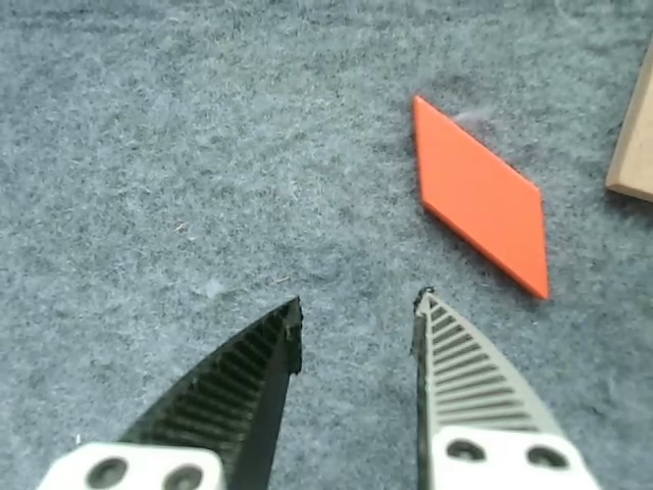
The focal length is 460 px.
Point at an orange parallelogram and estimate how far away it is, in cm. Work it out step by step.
Position in the image: (470, 188)
Edges: (455, 230), (507, 165)
Span in the image = √((507 − 455)² + (230 − 165)²) = 83 px
Actual span ≈ 2.5 cm
Depth = focal length × actual span ÷ span in the image = 460 × 2.5 ÷ 83 = 13.9 cm
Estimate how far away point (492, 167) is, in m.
0.143
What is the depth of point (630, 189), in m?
0.140
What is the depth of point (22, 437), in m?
0.167
